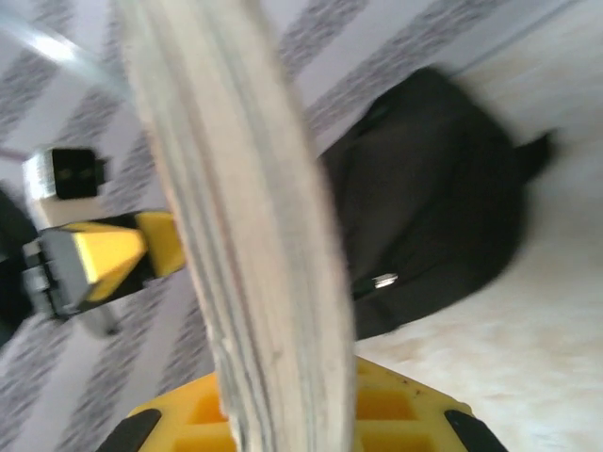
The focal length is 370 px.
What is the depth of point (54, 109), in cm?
77.9
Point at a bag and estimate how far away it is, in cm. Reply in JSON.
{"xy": [428, 176], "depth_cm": 36.3}
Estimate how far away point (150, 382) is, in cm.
77.2
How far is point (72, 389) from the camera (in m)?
0.694
